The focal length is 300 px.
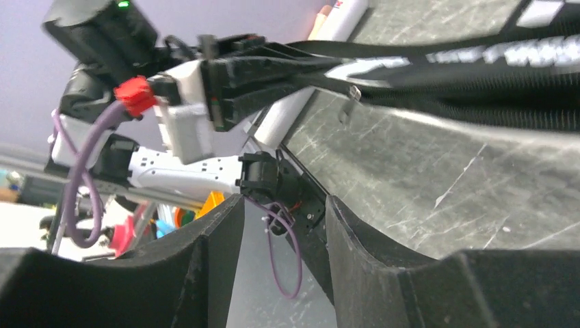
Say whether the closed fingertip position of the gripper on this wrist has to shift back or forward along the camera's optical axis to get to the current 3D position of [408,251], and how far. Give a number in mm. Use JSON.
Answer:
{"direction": "back", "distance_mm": 71}

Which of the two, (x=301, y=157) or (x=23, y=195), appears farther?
(x=23, y=195)

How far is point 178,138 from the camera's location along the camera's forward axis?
0.194 meters

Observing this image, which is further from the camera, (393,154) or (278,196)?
(278,196)

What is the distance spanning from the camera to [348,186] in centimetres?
55.2

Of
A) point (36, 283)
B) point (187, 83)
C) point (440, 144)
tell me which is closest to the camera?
point (36, 283)

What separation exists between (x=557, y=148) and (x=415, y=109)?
0.970 ft

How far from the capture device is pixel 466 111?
0.481ft

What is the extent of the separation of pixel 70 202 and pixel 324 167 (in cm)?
46.1

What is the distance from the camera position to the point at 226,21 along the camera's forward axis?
68.7 centimetres

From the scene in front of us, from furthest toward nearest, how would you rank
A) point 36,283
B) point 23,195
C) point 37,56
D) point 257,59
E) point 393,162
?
point 23,195
point 37,56
point 393,162
point 257,59
point 36,283

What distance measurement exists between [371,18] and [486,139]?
15.14 inches

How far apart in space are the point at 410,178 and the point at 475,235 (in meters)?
0.123

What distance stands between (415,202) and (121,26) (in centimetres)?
42.0

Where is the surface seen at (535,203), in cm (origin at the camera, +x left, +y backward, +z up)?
(-28.0, -34.1, -4.8)

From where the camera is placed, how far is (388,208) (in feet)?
1.568

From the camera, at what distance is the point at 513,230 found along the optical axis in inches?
13.73

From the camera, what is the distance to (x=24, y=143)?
0.624 m

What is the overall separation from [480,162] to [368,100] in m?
0.293

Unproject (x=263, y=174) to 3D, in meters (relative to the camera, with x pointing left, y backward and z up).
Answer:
(0.057, -0.538, -0.022)

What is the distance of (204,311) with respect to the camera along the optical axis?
85 millimetres

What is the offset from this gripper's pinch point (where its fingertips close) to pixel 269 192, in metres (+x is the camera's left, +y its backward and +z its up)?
(0.042, -0.395, -0.036)

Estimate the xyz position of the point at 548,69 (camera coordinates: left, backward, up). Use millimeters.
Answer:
(-102, -118, 37)

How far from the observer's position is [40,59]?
1.872 feet

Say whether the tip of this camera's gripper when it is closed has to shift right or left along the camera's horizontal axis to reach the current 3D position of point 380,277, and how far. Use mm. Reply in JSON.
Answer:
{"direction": "right", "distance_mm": 21}

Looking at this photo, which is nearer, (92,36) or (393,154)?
(92,36)

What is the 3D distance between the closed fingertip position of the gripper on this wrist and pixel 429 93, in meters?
0.095
